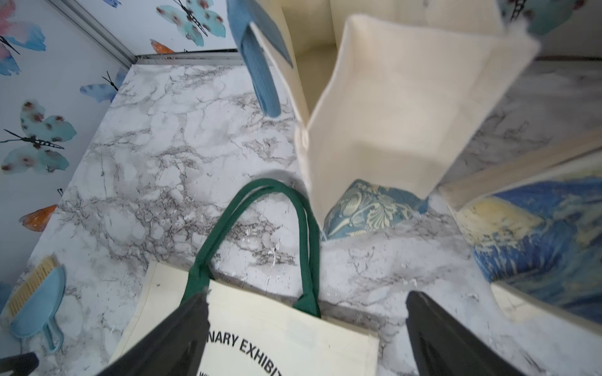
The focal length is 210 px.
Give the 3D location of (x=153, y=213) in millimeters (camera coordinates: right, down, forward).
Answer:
(-271, 46, 383)

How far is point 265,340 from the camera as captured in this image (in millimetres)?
277

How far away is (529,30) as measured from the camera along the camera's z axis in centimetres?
29.8

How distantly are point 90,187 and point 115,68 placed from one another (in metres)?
0.321

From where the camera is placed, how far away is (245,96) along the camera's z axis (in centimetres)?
41.7

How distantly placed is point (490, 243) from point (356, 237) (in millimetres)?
149

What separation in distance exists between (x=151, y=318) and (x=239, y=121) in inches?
12.96

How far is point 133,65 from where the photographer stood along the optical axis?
0.536 meters

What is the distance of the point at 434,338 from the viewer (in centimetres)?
7.6

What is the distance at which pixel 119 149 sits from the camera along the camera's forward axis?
0.454 m

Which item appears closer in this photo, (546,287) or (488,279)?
(546,287)

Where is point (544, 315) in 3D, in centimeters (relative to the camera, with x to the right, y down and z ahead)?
(25.6, 12.8, 22.2)

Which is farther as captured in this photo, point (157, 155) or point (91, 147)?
point (91, 147)

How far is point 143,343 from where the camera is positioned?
65mm

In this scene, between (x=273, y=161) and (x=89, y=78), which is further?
(x=89, y=78)

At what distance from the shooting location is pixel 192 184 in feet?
1.253

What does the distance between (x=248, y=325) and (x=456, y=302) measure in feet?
0.855
